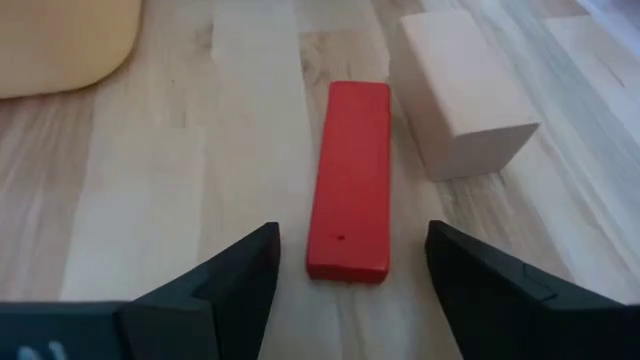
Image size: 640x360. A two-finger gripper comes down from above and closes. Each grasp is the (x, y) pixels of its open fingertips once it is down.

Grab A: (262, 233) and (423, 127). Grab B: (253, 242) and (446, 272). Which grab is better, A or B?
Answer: B

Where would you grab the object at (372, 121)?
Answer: [[272, 167], [436, 216]]

